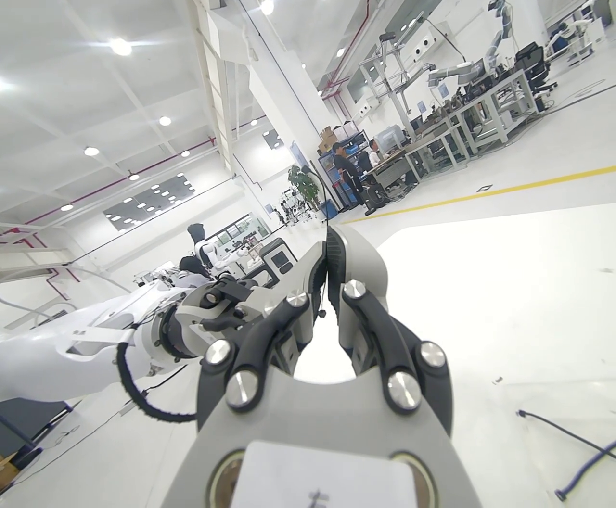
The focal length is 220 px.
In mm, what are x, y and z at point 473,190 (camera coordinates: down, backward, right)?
(-552, -2511, 1726)

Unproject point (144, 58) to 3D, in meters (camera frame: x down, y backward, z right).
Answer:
(-3.332, -3.989, -3.396)

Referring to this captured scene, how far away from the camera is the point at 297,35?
4.796 m

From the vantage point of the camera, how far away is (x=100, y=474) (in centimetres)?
170.8

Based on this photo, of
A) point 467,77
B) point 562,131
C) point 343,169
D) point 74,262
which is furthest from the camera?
point 74,262

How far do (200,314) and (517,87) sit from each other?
5.304 meters

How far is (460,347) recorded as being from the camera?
295 millimetres

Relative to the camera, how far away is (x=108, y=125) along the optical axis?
177.86 inches

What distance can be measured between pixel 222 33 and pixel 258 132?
2792 millimetres

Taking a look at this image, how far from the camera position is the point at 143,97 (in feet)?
14.876

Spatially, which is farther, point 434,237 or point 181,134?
point 181,134

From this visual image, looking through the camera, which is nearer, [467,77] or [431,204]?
[431,204]

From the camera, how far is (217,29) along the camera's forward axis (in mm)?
3698

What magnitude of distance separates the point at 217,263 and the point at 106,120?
447.9 centimetres

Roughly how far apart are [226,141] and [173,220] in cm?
272.5

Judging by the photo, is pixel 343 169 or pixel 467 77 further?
pixel 343 169

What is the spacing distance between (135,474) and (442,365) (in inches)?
100.55

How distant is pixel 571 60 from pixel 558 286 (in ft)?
23.130

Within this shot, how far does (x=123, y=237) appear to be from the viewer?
560.5 centimetres

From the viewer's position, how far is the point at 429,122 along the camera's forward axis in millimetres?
4003

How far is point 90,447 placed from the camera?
2.232 meters

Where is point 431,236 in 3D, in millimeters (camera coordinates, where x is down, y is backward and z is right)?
(-4, -604, 297)

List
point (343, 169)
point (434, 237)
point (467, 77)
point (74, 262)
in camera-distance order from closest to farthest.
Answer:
point (434, 237), point (467, 77), point (343, 169), point (74, 262)
